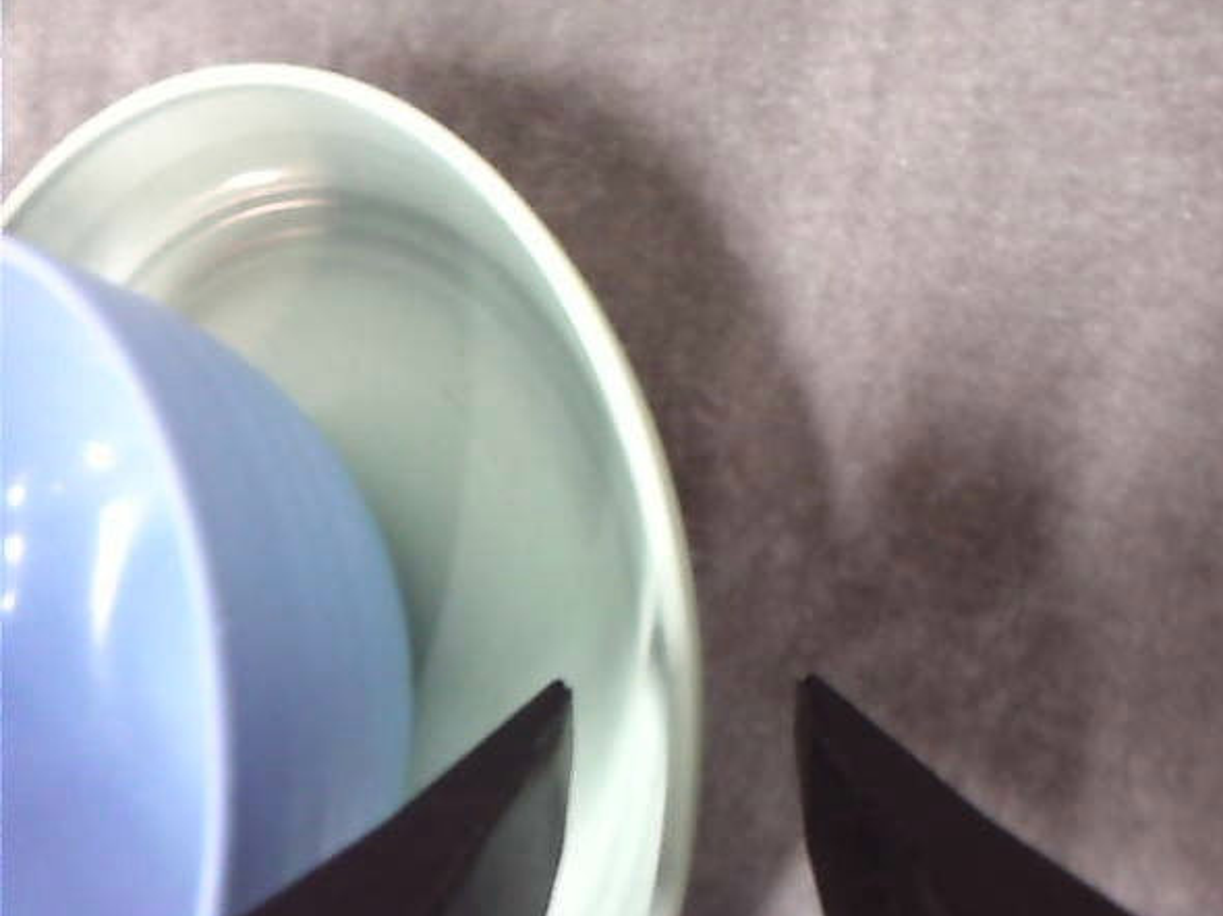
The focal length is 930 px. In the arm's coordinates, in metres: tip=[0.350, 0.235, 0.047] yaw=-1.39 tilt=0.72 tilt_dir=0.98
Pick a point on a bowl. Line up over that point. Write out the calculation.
Bowl: pixel (146, 616)
Where the gripper would land: (687, 710)
Offset right in the picture ≈ -0.106 m
Offset up in the picture ≈ 0.009 m
Picture right, in the arm's axes = (cos(yaw), sin(yaw)) = (cos(-1.39), sin(-1.39)) = (0.180, -0.984)
Picture up, in the arm's axes = (-sin(yaw), cos(yaw)) = (0.984, 0.180)
Move = offset right × picture right + offset up × picture up = -0.106 × (0.180, -0.984) + 0.009 × (0.984, 0.180) = (-0.010, 0.106) m
Goal = tip + move = (0.350, 0.235) + (-0.010, 0.106) = (0.340, 0.341) m
Length of the move = √((-0.010)² + 0.106²) = 0.106 m
Already lined up (within 0.02 m)? 0.106 ≥ 0.02, so no
